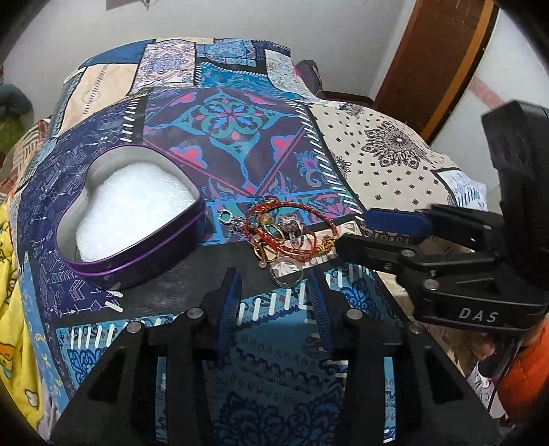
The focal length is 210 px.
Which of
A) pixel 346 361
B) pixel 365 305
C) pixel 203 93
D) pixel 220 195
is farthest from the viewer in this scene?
pixel 203 93

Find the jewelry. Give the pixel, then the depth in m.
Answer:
(288, 232), 0.157 m

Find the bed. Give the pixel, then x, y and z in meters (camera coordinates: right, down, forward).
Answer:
[395,165], at (0.142, -0.066, 0.215)

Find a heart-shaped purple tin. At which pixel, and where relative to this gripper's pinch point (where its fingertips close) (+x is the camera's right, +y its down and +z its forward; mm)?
[134,220], offset (-83, -35, -26)

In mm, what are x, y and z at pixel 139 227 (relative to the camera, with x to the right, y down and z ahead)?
(-78, 4, 103)

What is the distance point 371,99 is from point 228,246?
7.756 feet

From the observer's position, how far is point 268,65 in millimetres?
542

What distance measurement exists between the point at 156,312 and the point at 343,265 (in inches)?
5.04

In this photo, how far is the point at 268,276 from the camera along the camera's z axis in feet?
0.433

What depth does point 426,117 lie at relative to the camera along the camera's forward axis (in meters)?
1.255

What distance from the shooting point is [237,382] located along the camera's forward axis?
0.083m

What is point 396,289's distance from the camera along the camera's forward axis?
0.142 metres

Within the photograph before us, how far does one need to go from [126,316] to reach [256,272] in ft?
0.285

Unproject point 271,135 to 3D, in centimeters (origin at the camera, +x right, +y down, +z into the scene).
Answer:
(-0.4, -8.8, 20.3)

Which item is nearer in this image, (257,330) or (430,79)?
(257,330)

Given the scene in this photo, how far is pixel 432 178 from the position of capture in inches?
7.21

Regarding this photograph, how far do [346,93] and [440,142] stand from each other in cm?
121.8

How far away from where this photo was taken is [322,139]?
234 mm

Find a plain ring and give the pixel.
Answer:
(287, 273)

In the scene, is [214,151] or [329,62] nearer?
[214,151]

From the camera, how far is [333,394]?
84mm
